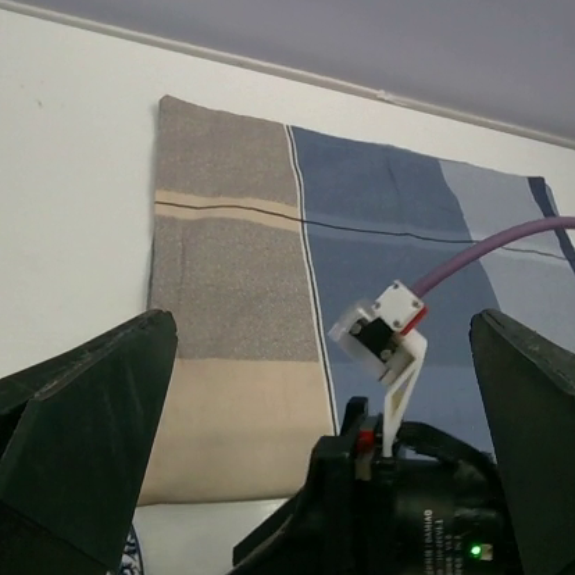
Q1. In the left-right direction, how far is the cloth at 286,225 from the fingers?
[A] 5 cm left [B] 5 cm right
A1. A

Q2. What forward distance along the tool axis separates the fingertips from the cloth at 286,225?
[A] 13 cm [B] 28 cm
A2. B

